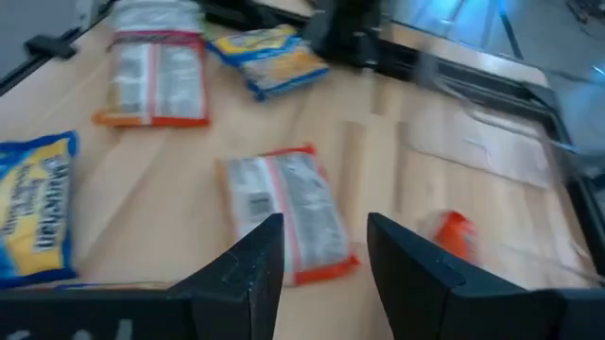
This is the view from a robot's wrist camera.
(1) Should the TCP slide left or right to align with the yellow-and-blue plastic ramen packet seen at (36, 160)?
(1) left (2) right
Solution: 1
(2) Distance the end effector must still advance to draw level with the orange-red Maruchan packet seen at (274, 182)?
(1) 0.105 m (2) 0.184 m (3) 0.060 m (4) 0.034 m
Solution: 2
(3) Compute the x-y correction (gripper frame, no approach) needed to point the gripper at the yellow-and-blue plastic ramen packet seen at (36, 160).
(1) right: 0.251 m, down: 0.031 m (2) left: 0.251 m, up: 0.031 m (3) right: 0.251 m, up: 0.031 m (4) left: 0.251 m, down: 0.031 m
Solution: 4
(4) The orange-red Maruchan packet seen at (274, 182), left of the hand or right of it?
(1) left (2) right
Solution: 1
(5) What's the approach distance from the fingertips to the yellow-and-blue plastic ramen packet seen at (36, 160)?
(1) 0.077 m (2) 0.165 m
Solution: 2
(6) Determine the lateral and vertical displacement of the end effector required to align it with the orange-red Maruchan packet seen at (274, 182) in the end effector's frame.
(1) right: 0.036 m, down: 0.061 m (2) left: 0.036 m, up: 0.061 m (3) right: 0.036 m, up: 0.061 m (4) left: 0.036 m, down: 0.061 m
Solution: 4
